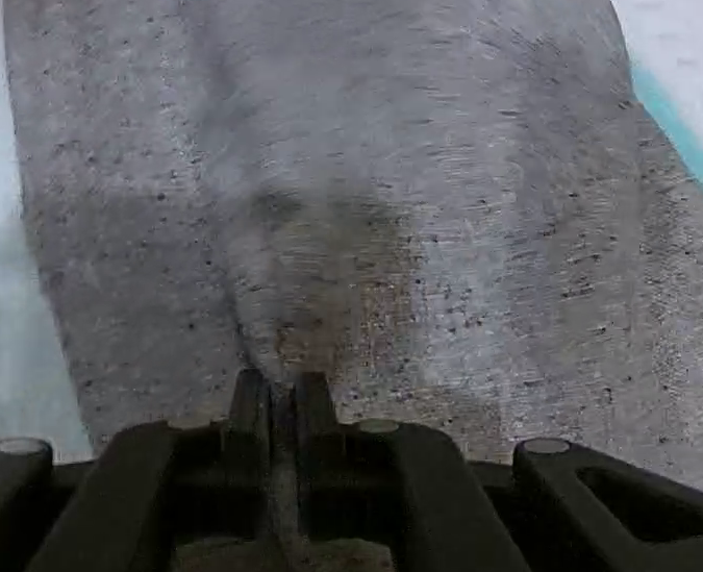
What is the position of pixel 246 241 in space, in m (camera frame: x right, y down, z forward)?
(-0.021, -0.009, 0.154)

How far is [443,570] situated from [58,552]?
0.114 ft

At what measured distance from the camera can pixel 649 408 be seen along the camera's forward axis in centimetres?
16.7

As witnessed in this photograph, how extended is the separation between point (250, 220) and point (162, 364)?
3.4 centimetres

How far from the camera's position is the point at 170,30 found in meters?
0.21

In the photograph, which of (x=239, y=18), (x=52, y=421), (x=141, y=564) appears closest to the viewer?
(x=141, y=564)

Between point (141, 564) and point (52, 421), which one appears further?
point (52, 421)

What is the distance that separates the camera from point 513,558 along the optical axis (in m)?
0.07

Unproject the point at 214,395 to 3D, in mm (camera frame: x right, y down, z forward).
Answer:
(-26, 21, 147)

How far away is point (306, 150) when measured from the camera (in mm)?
172

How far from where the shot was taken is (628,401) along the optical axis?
6.52 inches

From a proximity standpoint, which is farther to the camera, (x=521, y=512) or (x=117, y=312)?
(x=117, y=312)

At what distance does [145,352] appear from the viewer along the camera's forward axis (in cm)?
14.9

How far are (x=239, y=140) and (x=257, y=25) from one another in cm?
4.2

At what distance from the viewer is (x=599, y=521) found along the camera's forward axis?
7.4 cm

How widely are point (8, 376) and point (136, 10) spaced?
0.12m

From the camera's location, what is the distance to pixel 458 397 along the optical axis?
0.488 feet

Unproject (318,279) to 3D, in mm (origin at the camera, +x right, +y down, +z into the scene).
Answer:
(-6, -1, 149)

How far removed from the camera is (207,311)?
0.509ft

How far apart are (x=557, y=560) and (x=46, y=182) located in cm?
14.1

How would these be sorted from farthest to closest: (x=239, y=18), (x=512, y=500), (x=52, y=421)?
(x=239, y=18), (x=52, y=421), (x=512, y=500)

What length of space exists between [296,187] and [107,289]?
45 mm
